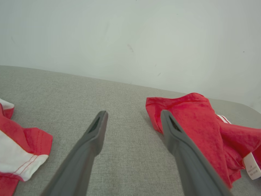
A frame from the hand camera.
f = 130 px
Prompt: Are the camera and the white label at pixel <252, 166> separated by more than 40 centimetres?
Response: No

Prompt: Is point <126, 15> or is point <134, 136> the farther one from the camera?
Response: Point <126, 15>

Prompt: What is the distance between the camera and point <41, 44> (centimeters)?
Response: About 47.4 centimetres

